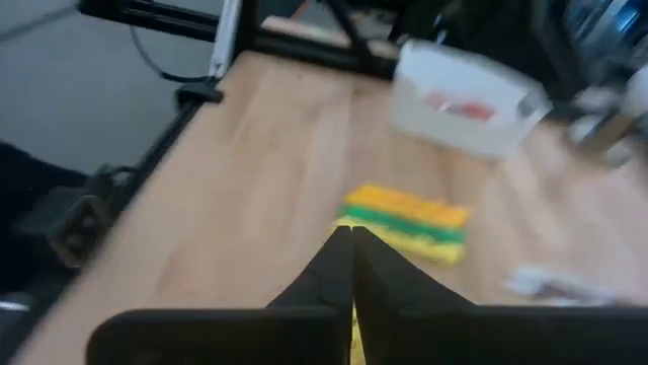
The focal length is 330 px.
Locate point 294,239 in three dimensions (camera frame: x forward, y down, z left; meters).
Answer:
(0.306, 0.051, 0.024)

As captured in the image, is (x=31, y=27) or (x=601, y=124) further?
(x=31, y=27)

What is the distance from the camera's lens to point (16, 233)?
20.9 cm

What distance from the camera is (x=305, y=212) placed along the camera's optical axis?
1.086 ft

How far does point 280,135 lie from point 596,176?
458 millimetres

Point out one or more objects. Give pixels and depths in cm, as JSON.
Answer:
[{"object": "chunky markers", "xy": [406, 220], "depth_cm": 32.4}]

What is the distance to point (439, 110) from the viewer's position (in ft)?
1.365

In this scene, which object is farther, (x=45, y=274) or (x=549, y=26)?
(x=549, y=26)

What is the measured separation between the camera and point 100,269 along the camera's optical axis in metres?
0.255

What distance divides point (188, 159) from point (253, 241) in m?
0.128

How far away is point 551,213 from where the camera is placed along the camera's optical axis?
0.398 m

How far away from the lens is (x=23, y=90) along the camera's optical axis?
164.6cm

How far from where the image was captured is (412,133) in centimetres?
45.8

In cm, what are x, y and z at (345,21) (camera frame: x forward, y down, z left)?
(51.9, -25.9, -4.0)

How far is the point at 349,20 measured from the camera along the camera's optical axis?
521 millimetres

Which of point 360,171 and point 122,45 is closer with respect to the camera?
point 360,171

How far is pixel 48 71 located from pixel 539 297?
2382 millimetres

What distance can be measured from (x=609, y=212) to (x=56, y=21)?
3.007 m
